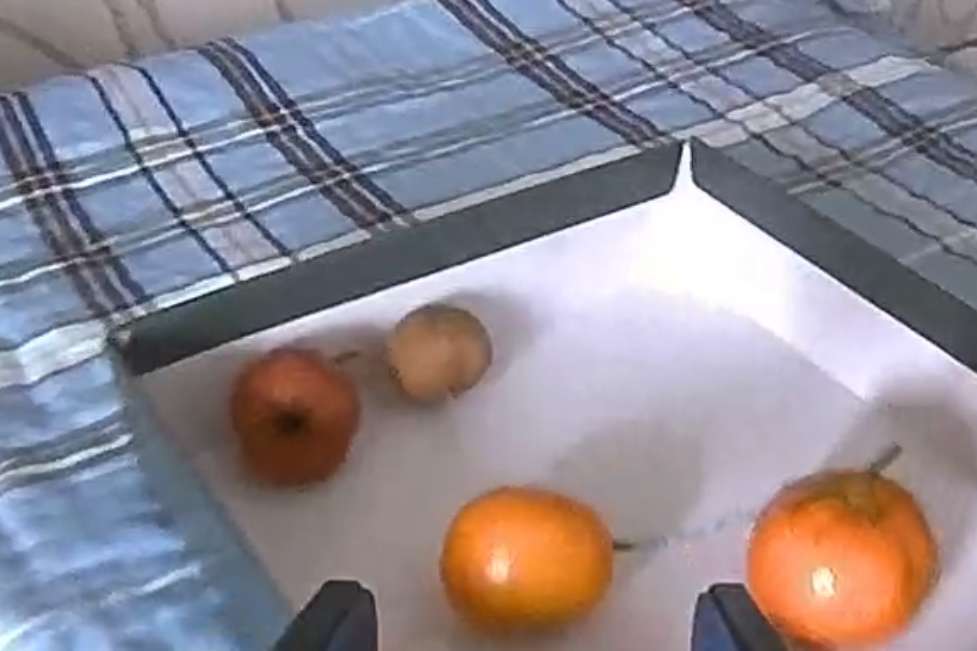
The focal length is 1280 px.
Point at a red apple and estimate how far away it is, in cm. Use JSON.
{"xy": [288, 405], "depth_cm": 28.4}
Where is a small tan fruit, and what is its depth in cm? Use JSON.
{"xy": [439, 350], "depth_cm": 31.0}
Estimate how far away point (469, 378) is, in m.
0.314
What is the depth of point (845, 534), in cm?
24.4
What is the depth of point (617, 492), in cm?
29.6
